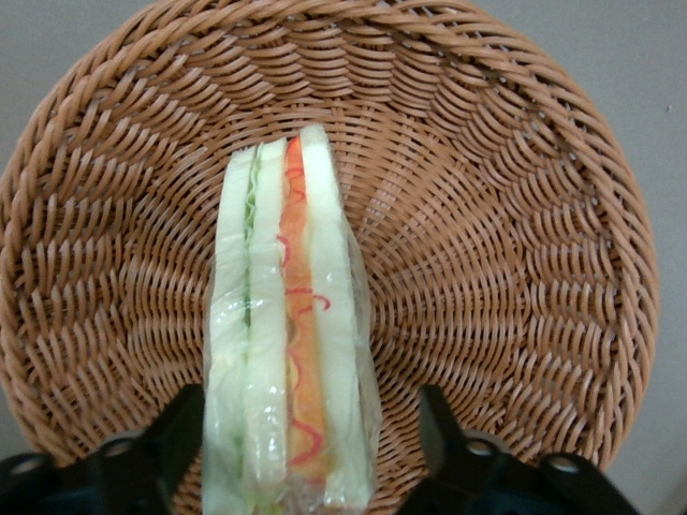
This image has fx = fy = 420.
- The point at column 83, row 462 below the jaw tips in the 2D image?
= yes
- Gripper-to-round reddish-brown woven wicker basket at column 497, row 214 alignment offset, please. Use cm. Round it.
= right 9, then up 7
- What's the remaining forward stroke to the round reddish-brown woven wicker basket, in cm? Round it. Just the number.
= 6
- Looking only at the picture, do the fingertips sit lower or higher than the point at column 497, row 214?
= lower
